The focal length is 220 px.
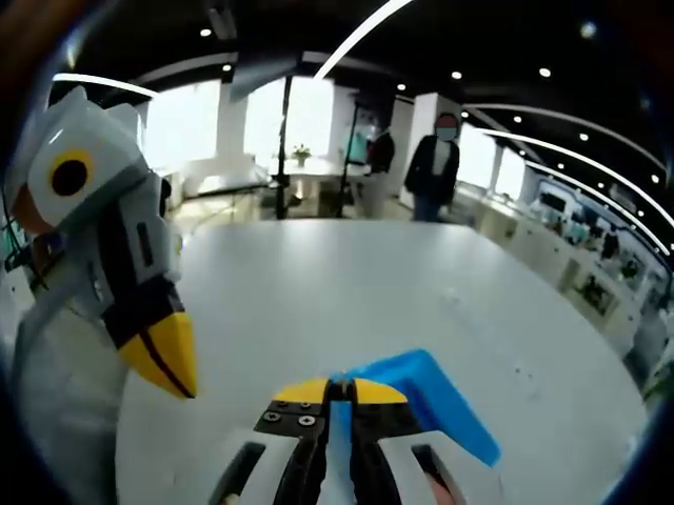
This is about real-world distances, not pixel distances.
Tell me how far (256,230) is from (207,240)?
6.03 inches

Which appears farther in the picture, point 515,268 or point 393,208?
point 393,208

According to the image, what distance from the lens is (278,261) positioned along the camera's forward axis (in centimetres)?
49.4

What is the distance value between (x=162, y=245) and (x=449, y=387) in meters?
0.291

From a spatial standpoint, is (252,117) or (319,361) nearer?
(319,361)

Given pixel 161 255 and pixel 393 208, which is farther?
pixel 393 208

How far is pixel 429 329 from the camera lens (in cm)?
35.5

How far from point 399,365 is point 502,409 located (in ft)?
0.649

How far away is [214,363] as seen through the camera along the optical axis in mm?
245

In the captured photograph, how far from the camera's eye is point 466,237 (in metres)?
0.830

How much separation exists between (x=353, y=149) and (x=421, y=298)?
156.2cm

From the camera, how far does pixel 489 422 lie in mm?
195

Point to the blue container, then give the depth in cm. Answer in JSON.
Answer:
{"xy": [428, 406], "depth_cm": 21.8}

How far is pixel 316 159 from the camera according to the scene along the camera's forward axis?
315.6 cm

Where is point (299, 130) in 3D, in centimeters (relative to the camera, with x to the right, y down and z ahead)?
(-63.9, -207.9, 291.1)

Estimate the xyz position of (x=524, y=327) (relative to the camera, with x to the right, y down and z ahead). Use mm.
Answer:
(425, 143, 365)

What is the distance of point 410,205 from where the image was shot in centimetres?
339.2

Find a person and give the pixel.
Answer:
(434, 167)

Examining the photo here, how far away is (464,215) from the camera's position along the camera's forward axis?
204.1 centimetres
